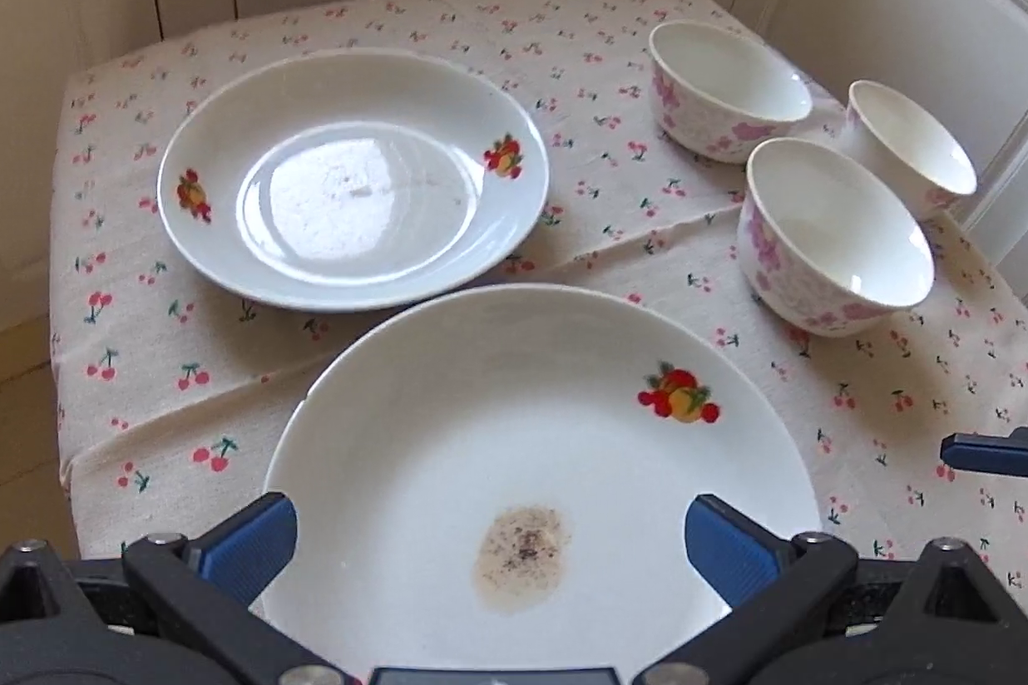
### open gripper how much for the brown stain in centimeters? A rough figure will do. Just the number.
3

